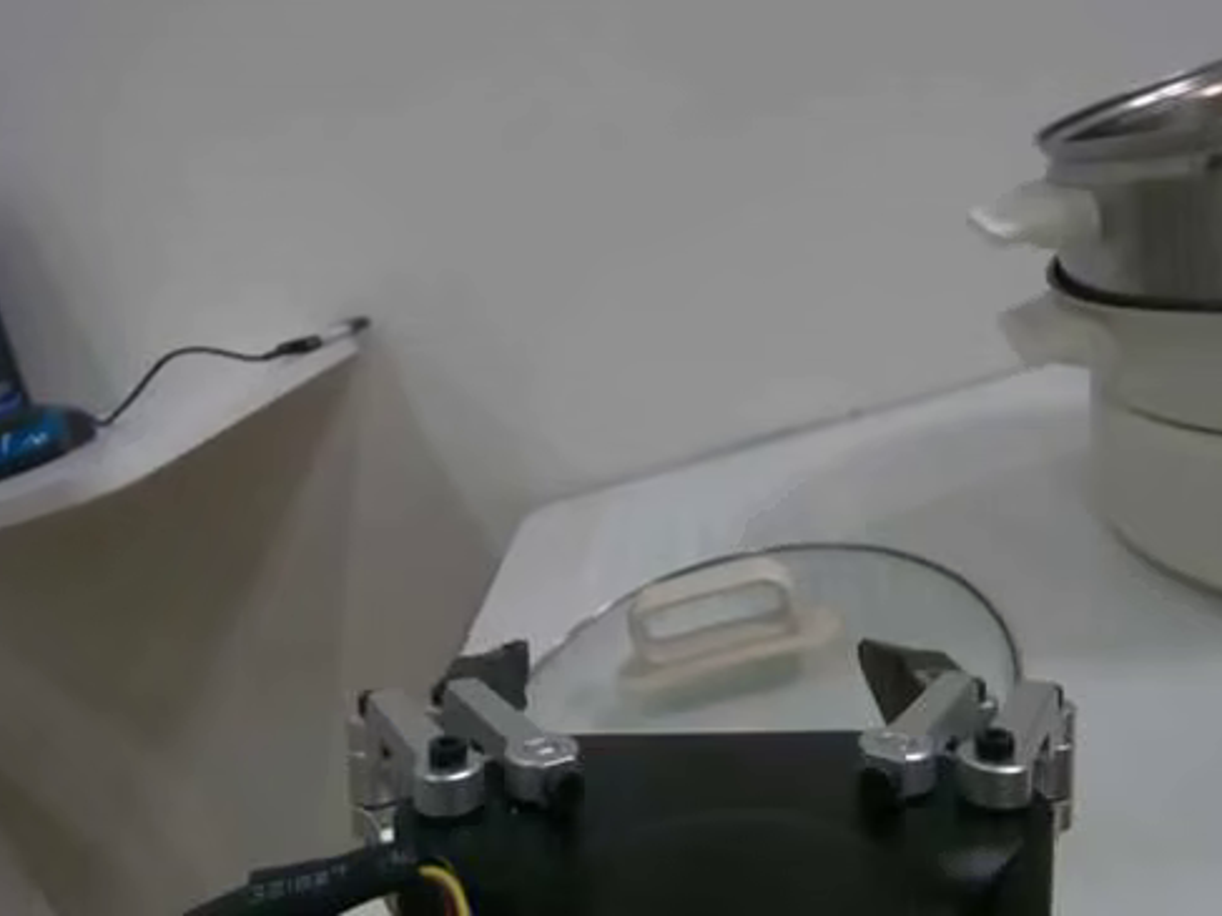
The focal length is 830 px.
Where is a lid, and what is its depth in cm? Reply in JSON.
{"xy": [721, 651], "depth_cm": 42.6}
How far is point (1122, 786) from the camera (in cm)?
31.1
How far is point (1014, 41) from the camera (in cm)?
64.2
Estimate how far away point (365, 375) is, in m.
0.774
